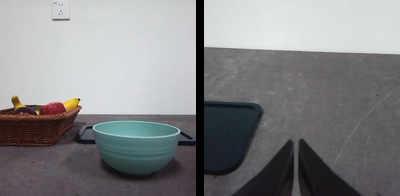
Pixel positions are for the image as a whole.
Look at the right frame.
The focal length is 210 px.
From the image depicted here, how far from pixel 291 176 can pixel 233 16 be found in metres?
0.67

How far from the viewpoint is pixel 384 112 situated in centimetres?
40.5

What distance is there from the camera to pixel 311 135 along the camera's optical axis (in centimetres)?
34.0

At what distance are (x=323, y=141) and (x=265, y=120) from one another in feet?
0.35

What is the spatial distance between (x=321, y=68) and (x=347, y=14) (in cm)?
20.1

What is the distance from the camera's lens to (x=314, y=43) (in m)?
0.70

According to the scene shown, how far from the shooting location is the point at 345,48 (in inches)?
27.48

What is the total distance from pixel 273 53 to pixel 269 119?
362 millimetres

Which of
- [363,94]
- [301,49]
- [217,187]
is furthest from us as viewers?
[301,49]

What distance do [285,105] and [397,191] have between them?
23.2 centimetres

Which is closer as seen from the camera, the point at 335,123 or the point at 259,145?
the point at 259,145

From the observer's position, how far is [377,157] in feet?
1.00

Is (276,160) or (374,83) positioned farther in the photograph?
(374,83)

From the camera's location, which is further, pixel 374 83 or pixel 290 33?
pixel 290 33

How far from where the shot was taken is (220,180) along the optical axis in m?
0.26

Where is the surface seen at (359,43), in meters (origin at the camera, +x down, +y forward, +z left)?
(-0.172, 0.689, -0.181)

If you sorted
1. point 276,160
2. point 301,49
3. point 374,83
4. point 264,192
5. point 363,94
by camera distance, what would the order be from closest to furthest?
1. point 264,192
2. point 276,160
3. point 363,94
4. point 374,83
5. point 301,49

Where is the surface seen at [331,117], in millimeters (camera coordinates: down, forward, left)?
(35, 382, -52)

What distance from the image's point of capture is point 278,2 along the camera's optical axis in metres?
0.64

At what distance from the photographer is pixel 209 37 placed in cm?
70.9

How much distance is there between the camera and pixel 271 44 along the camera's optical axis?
0.71 m

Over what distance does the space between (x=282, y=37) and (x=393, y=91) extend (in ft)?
1.26

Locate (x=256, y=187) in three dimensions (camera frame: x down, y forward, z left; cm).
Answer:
(3.1, 7.6, 1.6)
